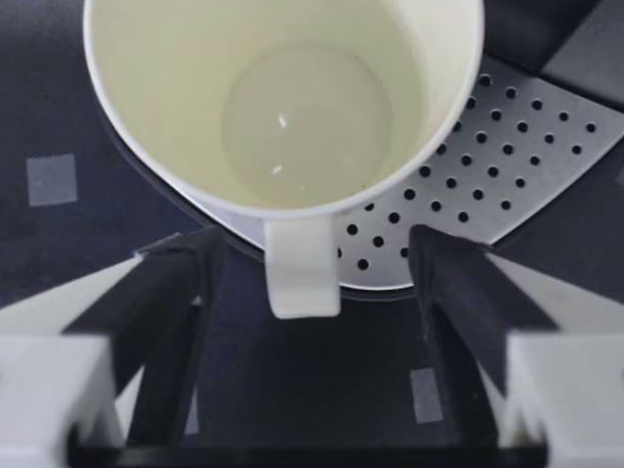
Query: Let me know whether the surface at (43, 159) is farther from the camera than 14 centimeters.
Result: Yes
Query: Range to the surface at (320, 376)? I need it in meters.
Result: 0.240 meters
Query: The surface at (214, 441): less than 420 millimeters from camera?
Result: Yes
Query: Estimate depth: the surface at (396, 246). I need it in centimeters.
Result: 21.1 centimeters
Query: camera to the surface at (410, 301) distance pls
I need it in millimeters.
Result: 240 millimeters
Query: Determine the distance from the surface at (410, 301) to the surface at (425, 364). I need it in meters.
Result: 0.024 meters
